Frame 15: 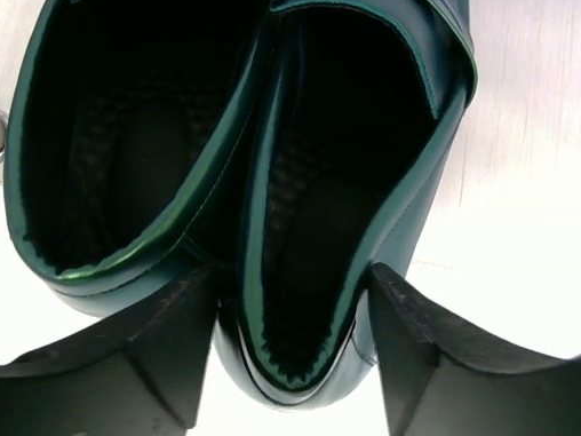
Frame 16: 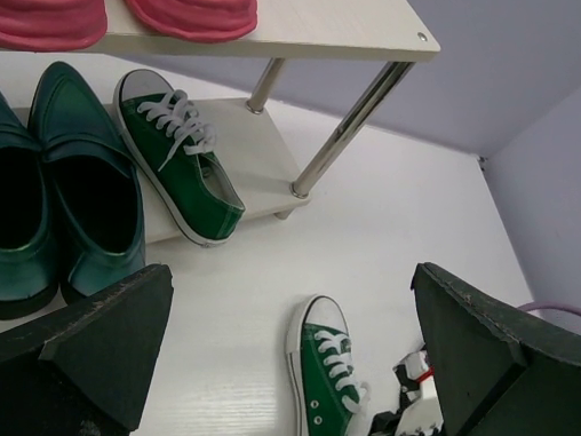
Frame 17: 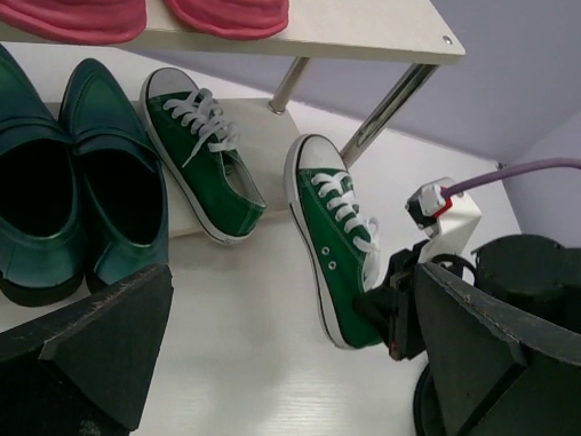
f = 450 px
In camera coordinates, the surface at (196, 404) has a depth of 49.9 cm.
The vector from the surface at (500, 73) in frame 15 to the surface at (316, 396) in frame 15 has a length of 22.1 cm.
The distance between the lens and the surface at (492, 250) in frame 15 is 24.1 cm.
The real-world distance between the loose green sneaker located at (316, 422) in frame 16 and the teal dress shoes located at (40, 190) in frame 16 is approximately 36.9 cm.
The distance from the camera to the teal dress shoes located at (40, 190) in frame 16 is 39.0 cm.
